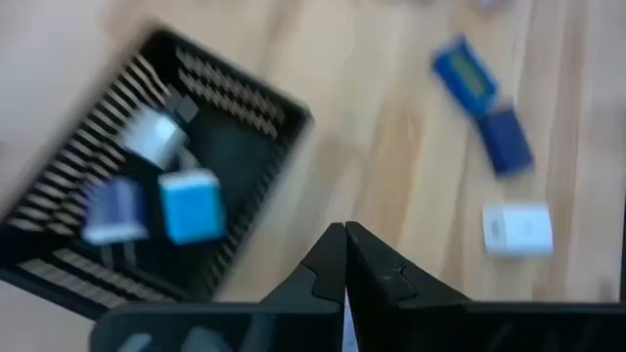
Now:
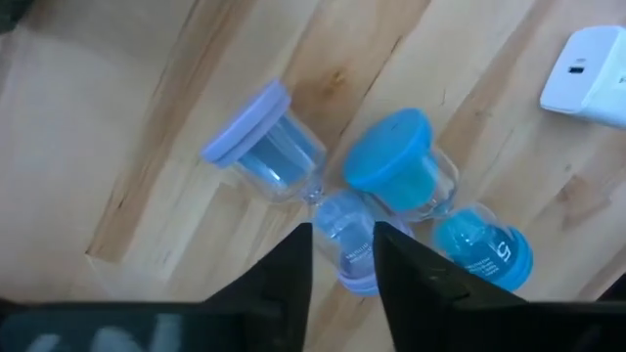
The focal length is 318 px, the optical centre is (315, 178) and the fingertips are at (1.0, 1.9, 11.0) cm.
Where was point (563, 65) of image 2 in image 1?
[487, 223]
